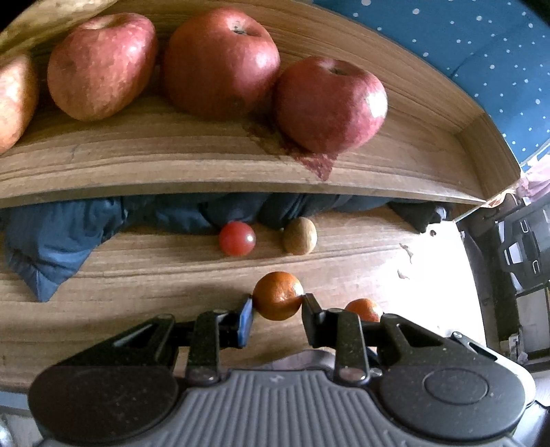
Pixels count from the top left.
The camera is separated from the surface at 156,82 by 117 mm.
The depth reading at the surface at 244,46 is 96 mm.
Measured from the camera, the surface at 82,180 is 97 mm away.
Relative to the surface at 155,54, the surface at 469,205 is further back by 176 mm.
